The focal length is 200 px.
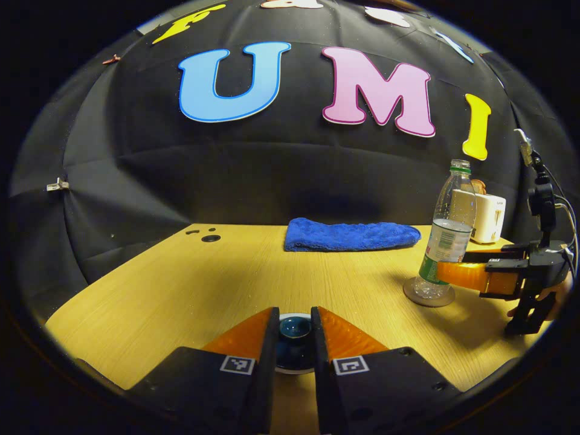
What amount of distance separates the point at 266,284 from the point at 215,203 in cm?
35.4

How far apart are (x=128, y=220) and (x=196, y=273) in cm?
45.7

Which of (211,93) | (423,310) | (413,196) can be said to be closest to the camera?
(423,310)

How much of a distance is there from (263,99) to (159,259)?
495 millimetres

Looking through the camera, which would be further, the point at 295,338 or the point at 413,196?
the point at 413,196

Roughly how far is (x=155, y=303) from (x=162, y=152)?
47.2 centimetres

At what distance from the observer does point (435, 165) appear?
42.5 cm

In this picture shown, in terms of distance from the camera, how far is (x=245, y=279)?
0.303 meters

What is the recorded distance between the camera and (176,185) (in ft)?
1.662

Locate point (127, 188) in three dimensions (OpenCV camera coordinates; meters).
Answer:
(-0.556, -0.114, 0.475)

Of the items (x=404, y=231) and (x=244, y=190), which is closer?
(x=404, y=231)

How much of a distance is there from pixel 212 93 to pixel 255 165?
0.265 meters

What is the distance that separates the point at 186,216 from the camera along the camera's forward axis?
570mm

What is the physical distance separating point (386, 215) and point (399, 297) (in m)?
0.354

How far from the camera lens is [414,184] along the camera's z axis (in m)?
0.463

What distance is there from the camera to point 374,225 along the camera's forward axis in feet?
1.581

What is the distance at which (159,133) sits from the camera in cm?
41.5

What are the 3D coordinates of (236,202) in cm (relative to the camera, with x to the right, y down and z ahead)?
(-15.4, -5.0, 53.4)

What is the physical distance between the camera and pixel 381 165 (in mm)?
448

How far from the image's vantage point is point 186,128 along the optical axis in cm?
41.6

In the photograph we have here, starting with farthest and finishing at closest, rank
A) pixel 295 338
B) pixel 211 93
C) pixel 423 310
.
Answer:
pixel 211 93
pixel 423 310
pixel 295 338

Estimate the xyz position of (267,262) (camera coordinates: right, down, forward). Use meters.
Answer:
(-0.045, 0.102, 0.370)

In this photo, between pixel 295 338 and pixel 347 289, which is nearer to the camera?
pixel 295 338
